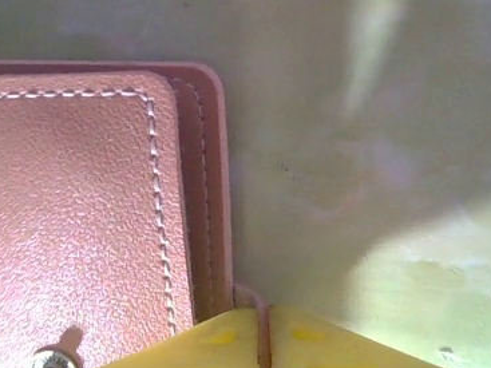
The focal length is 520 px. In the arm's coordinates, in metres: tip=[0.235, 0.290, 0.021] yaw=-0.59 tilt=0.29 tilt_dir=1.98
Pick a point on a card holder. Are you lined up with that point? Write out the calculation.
Card holder: at (10, 222)
Where the gripper would land: (275, 301)
Gap right in the picture ≈ -0.040 m
Gap up in the picture ≈ 0.022 m
Picture right, in the arm's axes = (cos(yaw), sin(yaw)) = (cos(-0.59), sin(-0.59)) = (0.831, -0.556)
Picture up, in the arm's axes = (-sin(yaw), cos(yaw)) = (0.556, 0.831)
Move = gap right × picture right + gap up × picture up = -0.040 × (0.831, -0.556) + 0.022 × (0.556, 0.831) = (-0.021, 0.041) m
New position = tip + move = (0.235, 0.290) + (-0.021, 0.041) = (0.214, 0.331) m
Length of the move = √((-0.021)² + 0.041²) = 0.046 m
Lined up (within 0.02 m)? 0.046 ≥ 0.02, so no
